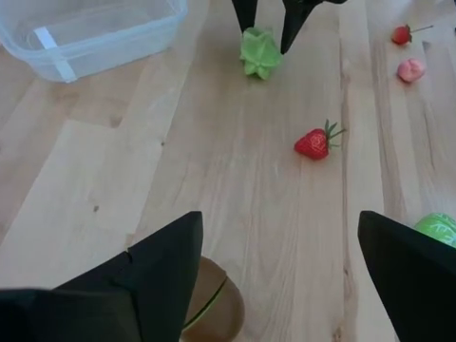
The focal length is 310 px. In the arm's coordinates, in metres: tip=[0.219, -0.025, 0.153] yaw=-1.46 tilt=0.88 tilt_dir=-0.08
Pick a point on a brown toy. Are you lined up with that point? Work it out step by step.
Brown toy: at (217, 310)
Going straight down, the gripper lands at: (230, 286)
Offset right in the picture ≈ -0.009 m
Offset up in the picture ≈ -0.016 m
Picture right, in the arm's axes = (cos(yaw), sin(yaw)) = (cos(-1.46), sin(-1.46)) = (0.111, -0.994)
Picture up, in the arm's axes = (-sin(yaw), cos(yaw)) = (0.994, 0.111)
Move = offset right × picture right + offset up × picture up = -0.009 × (0.111, -0.994) + (-0.016) × (0.994, 0.111) = (-0.017, 0.007) m
Target = tip + move = (0.219, -0.025) + (-0.017, 0.007) = (0.202, -0.018) m
Distance to move = √((-0.017)² + 0.007²) = 0.018 m
Lined up (within 0.02 m)? 0.018 < 0.02, so yes
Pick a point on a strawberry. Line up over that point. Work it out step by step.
Strawberry: at (312, 146)
Going straight down, the gripper lands at: (230, 286)
Offset right in the picture ≈ 0.080 m
Offset up in the picture ≈ 0.141 m
Picture right, in the arm's axes = (cos(yaw), sin(yaw)) = (cos(-1.46), sin(-1.46)) = (0.111, -0.994)
Picture up, in the arm's axes = (-sin(yaw), cos(yaw)) = (0.994, 0.111)
Move = offset right × picture right + offset up × picture up = 0.080 × (0.111, -0.994) + 0.141 × (0.994, 0.111) = (0.149, -0.064) m
Target = tip + move = (0.219, -0.025) + (0.149, -0.064) = (0.368, -0.089) m
Distance to move = √(0.149² + (-0.064)²) = 0.162 m
Lined up before moving (within 0.02 m)? 0.162 ≥ 0.02, so no
